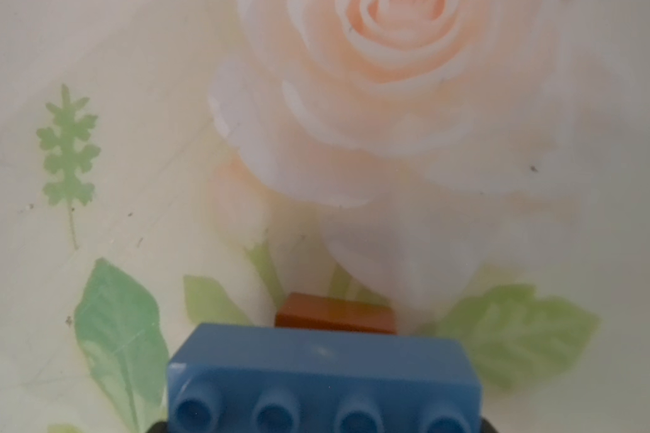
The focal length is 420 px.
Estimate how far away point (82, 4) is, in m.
0.135
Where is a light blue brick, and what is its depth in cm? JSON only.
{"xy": [323, 425], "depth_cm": 8.3}
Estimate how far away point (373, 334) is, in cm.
10.7
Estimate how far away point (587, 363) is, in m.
0.120
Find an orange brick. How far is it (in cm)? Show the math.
Pixel: (306, 312)
Edges: (279, 309), (394, 316)
Apparent size = sqrt((394 - 279)**2 + (316 - 309)**2) = 115 px
Actual size ~ 3.3 cm
Depth = focal length * actual size / apparent size = 420 * 3.3 / 115 = 12.1 cm
